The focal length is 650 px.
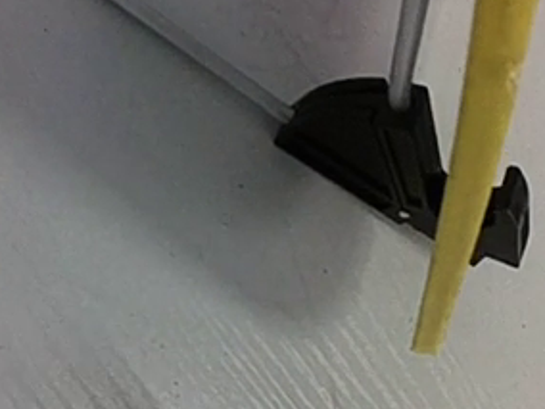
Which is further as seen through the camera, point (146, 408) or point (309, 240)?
point (309, 240)

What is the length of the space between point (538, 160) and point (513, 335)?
69mm

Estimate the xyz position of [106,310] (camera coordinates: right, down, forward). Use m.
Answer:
(-0.035, 0.023, 0.136)

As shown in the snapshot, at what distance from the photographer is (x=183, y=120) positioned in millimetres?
158

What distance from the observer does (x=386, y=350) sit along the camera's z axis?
0.563 ft

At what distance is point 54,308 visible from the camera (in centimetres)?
13.0

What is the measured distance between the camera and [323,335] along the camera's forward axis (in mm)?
163

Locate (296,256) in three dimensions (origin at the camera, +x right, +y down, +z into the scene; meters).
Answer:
(0.006, 0.013, 0.165)

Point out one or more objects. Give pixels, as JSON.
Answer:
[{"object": "wire stand", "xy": [142, 10]}]

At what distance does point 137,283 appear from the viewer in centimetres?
14.1

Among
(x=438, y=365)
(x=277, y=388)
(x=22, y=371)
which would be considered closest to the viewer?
(x=22, y=371)

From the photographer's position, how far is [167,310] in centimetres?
14.3

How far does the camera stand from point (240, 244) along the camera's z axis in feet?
0.52

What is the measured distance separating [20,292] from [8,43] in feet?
0.19

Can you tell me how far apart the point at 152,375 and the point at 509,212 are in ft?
0.30

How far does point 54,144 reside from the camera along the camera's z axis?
139 millimetres

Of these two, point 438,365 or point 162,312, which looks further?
point 438,365

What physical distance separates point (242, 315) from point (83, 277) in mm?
39
